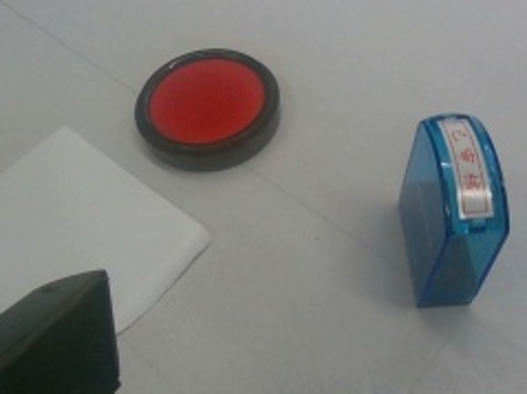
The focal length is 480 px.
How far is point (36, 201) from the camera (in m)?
0.22
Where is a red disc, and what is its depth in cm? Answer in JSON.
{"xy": [206, 100], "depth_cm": 22.8}
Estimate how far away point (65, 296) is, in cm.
7.7
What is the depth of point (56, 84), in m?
0.26
